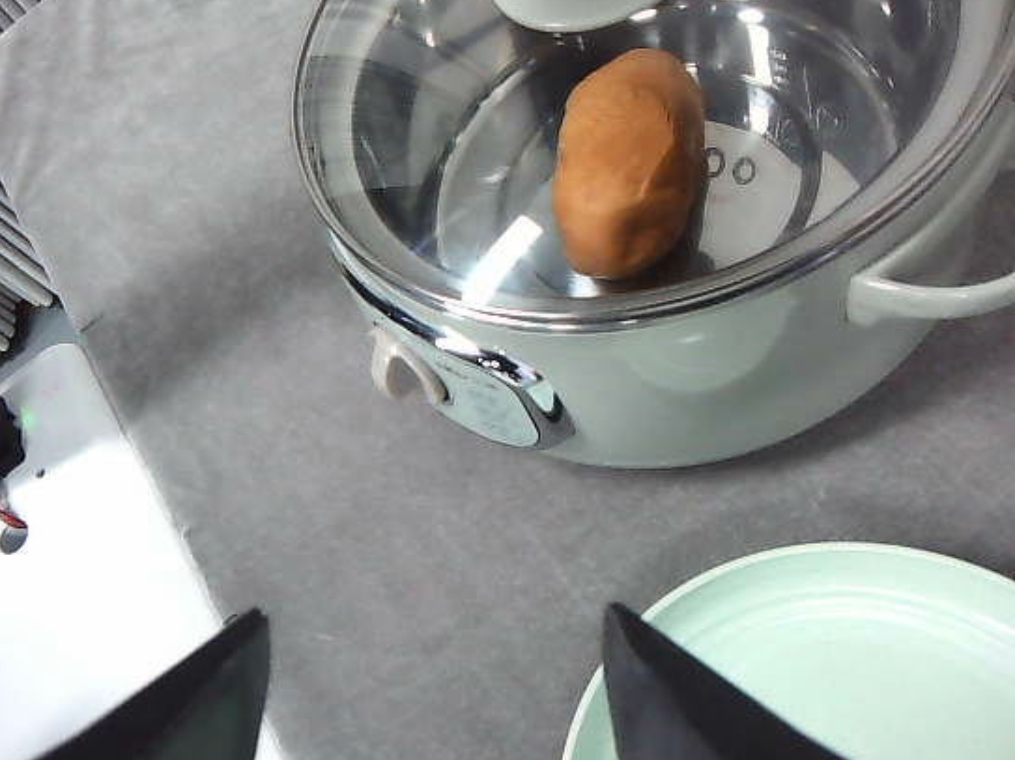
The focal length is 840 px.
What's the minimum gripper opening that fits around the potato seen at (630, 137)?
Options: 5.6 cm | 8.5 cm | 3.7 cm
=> 5.6 cm
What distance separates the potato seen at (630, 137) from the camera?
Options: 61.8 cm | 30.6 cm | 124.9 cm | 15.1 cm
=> 30.6 cm
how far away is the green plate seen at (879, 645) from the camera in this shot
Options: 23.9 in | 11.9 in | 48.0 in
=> 11.9 in
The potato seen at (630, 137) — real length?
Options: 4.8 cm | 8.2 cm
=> 8.2 cm
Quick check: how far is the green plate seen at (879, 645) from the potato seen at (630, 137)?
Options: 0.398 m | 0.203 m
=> 0.203 m
